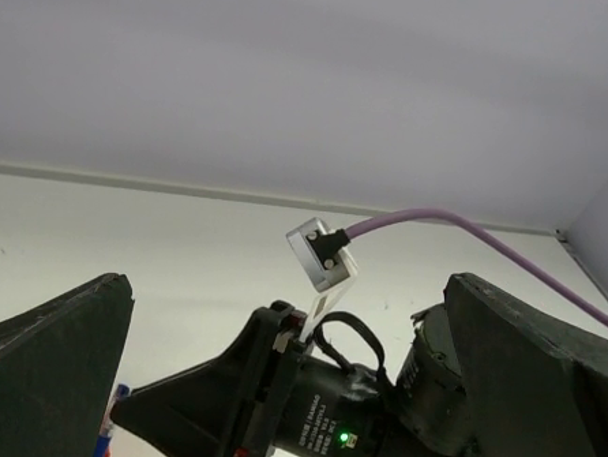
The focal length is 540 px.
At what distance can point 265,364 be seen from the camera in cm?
27.7

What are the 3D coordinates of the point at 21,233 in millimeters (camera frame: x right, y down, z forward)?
(-321, 6, 604)

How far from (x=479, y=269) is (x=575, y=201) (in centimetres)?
32.8

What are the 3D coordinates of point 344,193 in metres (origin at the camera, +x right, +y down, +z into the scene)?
(0.068, -0.059, 0.895)

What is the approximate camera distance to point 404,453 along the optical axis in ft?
0.894

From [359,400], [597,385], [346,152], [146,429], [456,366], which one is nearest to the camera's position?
[597,385]

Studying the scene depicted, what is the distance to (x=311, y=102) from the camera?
765 millimetres

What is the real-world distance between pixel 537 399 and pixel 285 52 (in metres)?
0.671

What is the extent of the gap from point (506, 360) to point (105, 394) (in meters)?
0.092

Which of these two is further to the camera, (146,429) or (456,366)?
(146,429)

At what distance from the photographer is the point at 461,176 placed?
0.926m

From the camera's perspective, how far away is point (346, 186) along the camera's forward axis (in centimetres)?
88.5

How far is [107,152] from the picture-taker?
0.744 meters

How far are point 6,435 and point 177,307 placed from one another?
522 mm

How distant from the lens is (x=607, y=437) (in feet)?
0.225

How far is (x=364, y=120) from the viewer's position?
805mm

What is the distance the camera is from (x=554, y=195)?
100.6cm

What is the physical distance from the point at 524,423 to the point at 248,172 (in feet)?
2.459

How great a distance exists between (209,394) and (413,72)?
61.0cm

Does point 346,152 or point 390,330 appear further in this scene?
point 346,152

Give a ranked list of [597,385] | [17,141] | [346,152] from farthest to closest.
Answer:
[346,152] → [17,141] → [597,385]

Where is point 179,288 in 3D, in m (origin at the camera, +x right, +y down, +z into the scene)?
(-0.144, 0.069, 0.619)

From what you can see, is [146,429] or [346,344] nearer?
[146,429]
